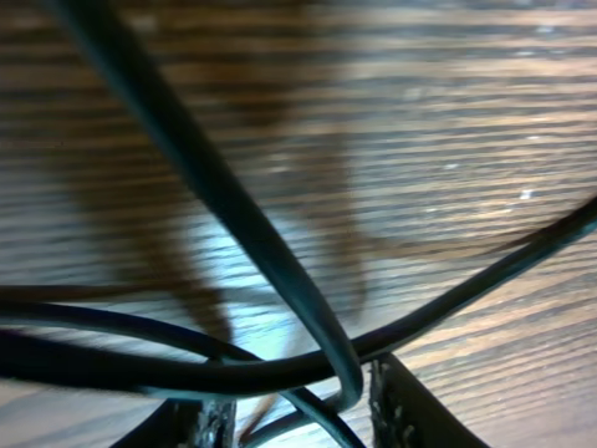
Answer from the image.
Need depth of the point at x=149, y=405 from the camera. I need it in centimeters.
About 10.6 centimeters.

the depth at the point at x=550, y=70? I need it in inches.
Depth: 2.7 inches.

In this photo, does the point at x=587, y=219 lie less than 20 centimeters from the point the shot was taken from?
Yes.

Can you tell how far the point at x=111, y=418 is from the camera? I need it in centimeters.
Close to 10.6 centimeters.

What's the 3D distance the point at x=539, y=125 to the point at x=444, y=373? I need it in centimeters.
Close to 8.4 centimeters.

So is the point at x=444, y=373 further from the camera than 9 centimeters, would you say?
Yes.

